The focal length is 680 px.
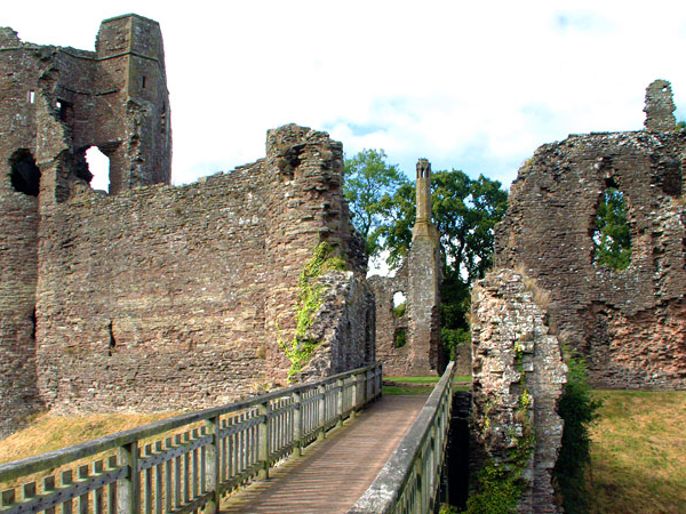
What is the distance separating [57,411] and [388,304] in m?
17.3

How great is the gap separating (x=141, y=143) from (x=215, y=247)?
20.0ft

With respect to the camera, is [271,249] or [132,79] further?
[132,79]

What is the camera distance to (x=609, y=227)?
119ft

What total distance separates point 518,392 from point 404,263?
22.6 m

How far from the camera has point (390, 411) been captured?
36.4ft

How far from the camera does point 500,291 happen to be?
12.0 m

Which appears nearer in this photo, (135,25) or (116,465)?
(116,465)

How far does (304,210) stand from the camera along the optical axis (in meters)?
13.4

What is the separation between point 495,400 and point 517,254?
9.35 meters

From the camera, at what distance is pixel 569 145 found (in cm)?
1970

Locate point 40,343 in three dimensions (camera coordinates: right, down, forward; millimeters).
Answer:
(-8516, 2432, 18982)

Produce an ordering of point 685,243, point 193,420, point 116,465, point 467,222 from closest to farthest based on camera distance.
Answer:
point 116,465 < point 193,420 < point 685,243 < point 467,222

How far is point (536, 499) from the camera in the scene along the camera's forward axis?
35.6 ft

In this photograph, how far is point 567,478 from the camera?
1338cm

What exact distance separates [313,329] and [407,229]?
92.1ft

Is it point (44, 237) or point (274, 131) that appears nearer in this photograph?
point (274, 131)

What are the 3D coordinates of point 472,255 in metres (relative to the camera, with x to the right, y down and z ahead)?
(7.71, -0.10, 40.43)

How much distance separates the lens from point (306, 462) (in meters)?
7.23

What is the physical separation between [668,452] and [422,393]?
205 inches

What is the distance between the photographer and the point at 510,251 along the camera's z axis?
19748mm

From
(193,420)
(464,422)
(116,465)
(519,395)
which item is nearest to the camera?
(116,465)

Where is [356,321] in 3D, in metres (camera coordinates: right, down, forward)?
(0.26, 1.26, 13.20)
